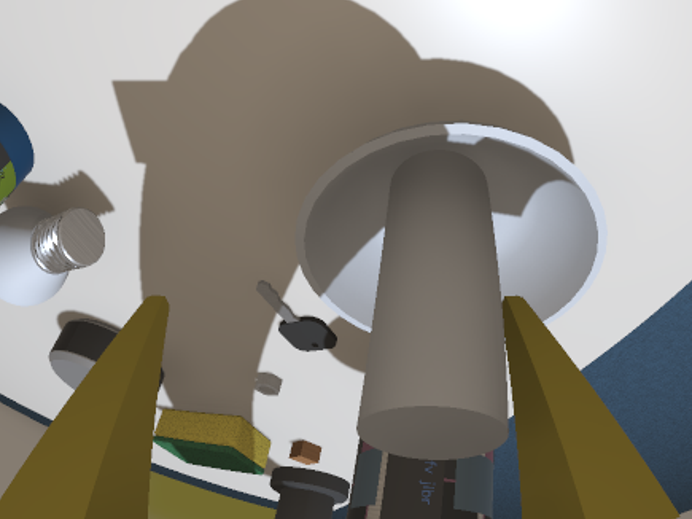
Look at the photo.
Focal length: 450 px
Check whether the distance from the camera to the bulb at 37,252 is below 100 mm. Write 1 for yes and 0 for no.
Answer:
0
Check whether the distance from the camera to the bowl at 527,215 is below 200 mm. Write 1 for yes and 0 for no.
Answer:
1
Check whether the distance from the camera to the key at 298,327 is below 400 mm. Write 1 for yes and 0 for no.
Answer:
1
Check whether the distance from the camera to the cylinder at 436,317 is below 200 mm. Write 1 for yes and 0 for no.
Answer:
1
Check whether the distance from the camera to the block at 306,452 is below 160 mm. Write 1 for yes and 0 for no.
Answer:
0
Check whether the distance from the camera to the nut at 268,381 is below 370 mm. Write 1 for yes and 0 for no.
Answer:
1
